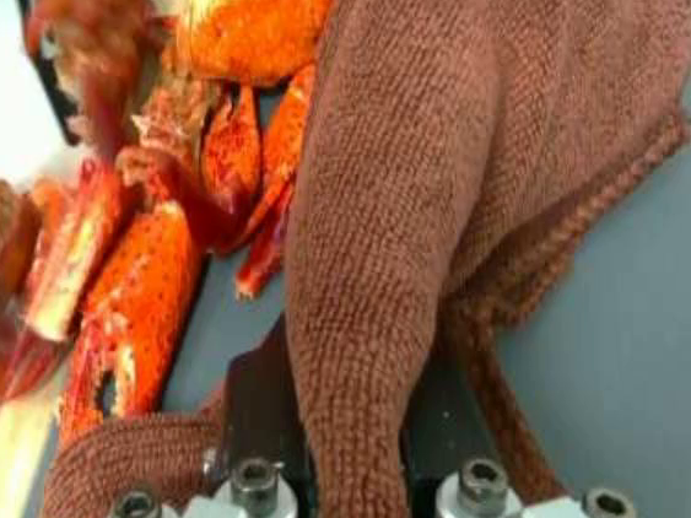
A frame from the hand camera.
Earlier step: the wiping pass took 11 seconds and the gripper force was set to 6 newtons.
> Measured from the camera, is the surface at (523,10) farther than the surface at (617,144)?
No
> Work out how far the surface at (426,320) is from the rust-red towel at (476,127).
3.3 cm
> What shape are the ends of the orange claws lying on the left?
Tapered and pincer-like
> How far is the rust-red towel at (476,127) from me, looking through this camera?
12.4 cm
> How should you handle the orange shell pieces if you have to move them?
I should grip them gently but securely, since the shells may be brittle and have sharp edges.
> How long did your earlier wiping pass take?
The wiping pass took 11 seconds.
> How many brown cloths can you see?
I can see one brown cloth.
> Which of the surface at (447,451) or the surface at (518,30) is the shorter distance from the camera?
The surface at (447,451)
